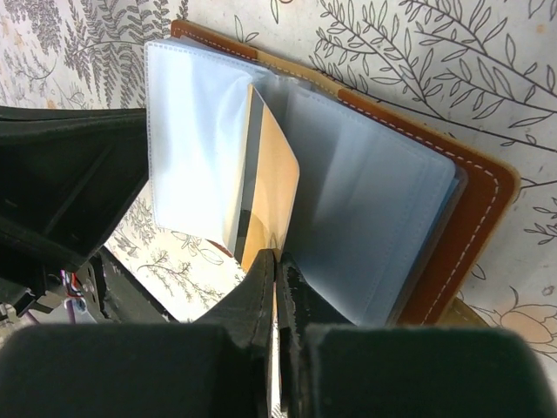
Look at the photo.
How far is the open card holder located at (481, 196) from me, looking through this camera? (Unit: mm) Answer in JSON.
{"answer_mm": 101}
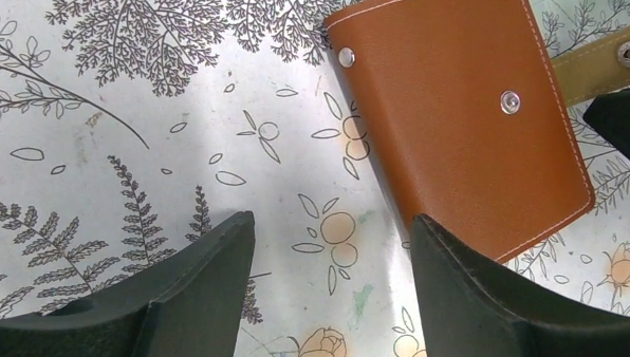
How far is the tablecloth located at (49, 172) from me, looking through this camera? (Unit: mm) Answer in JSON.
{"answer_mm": 141}
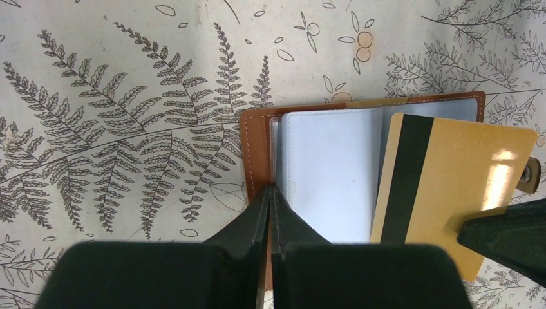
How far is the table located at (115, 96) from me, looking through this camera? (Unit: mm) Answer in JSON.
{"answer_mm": 126}
